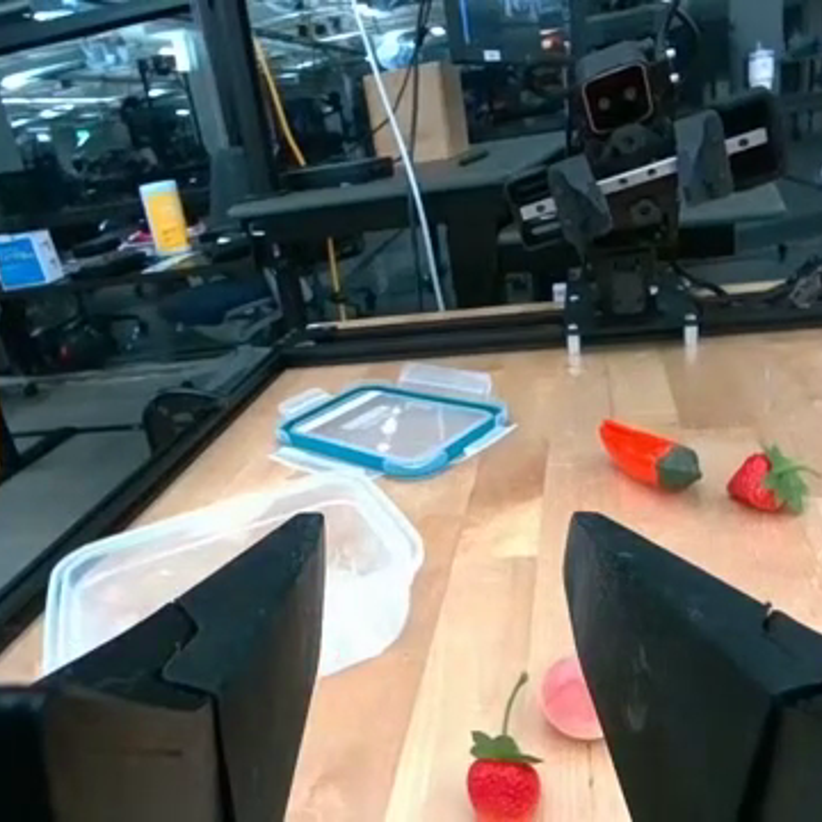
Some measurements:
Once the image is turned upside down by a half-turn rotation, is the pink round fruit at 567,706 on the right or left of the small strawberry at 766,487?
right
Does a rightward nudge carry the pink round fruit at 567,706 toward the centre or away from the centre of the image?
away from the centre
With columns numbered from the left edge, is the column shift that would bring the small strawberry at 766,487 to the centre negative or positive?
negative
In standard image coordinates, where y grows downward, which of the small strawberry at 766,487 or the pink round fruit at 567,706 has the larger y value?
the pink round fruit
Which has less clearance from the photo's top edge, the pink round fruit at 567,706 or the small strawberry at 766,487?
the small strawberry
